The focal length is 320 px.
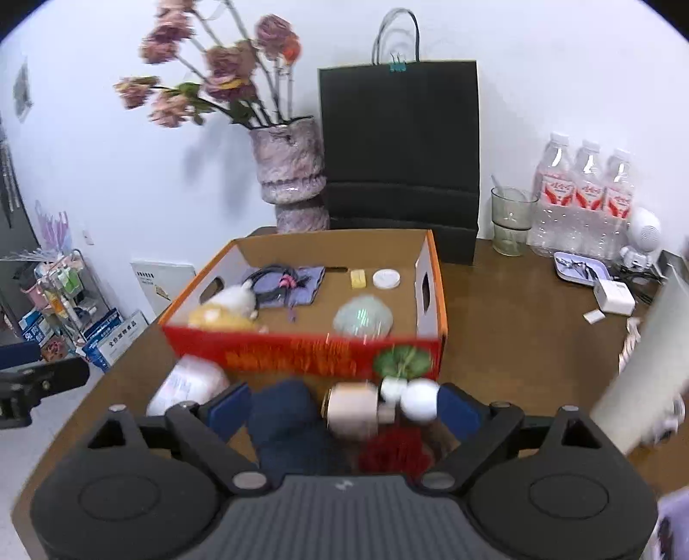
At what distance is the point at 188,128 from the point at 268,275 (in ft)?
1.685

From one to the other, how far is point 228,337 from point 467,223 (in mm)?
383

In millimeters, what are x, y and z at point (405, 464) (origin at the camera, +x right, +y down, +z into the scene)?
(47, 123, 231)

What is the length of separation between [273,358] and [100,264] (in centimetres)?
151.3

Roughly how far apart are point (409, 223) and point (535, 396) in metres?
0.337

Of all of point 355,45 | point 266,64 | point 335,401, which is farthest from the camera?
point 355,45

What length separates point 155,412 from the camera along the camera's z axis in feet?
0.914

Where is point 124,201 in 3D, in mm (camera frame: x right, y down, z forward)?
(-814, -398, 919)

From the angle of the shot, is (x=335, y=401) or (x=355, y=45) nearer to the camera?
(x=335, y=401)

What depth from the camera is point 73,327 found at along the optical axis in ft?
4.225

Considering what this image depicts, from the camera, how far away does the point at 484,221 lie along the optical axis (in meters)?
0.556

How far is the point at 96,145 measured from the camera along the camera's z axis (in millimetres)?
794

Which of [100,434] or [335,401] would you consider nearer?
[100,434]

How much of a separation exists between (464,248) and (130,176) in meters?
1.046

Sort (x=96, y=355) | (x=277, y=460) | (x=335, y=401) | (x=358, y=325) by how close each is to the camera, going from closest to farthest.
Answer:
(x=277, y=460) < (x=335, y=401) < (x=358, y=325) < (x=96, y=355)

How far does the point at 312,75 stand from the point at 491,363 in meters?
0.577

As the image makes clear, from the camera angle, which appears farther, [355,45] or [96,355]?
[96,355]

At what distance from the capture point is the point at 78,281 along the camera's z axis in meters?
1.216

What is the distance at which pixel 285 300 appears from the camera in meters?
0.460

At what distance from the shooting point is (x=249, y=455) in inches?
11.08

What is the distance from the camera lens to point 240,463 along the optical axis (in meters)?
0.061

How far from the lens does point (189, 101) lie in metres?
0.404

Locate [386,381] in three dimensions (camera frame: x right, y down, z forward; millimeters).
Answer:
(42, 74, 325)
